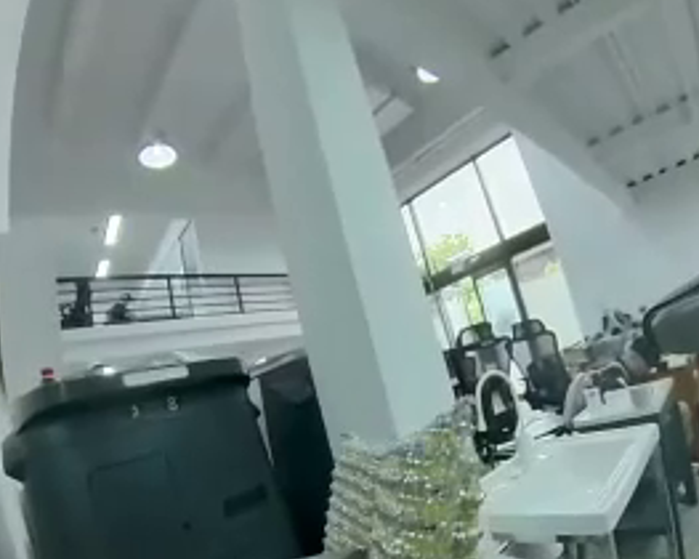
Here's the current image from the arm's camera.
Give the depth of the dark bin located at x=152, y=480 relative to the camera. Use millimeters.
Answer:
It's 725 millimeters away.
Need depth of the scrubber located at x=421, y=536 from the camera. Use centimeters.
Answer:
I'd estimate 7.1 centimeters.
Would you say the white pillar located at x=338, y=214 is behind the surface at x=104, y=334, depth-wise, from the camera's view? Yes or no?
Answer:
No
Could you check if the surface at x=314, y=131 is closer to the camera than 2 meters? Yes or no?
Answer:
Yes
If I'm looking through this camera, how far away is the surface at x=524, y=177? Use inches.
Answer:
The camera is 192.7 inches from the surface at x=524, y=177.
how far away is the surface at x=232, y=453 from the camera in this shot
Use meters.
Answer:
Depth: 0.862 meters.
